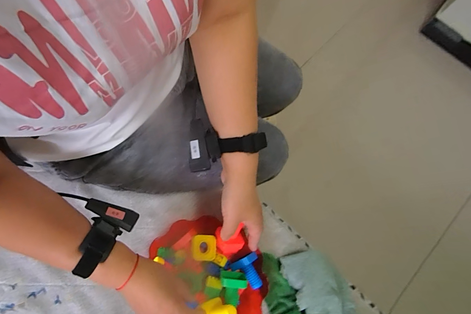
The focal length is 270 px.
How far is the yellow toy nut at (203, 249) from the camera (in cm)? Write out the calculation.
Endpoints: (203, 234), (203, 261)
Real span ≈ 4.6 cm
Span in the image = 261 - 234 = 27 px
Distance from the camera = focal length * real span / span in the image = 270 * 4.6 / 27 = 46.0 cm
